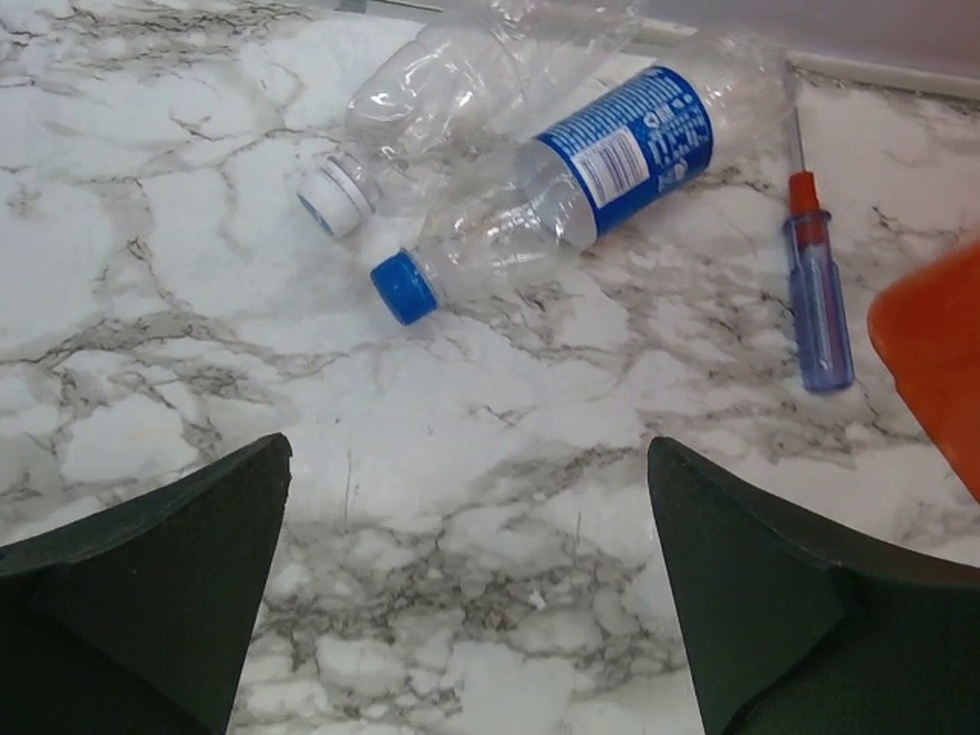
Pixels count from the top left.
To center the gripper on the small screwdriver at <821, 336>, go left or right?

Right.

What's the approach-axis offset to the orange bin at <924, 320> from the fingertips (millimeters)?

124 millimeters.

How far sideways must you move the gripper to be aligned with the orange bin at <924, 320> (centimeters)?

Right: 21.6 centimeters.

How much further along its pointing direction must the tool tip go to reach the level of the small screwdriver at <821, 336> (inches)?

5.0 inches.

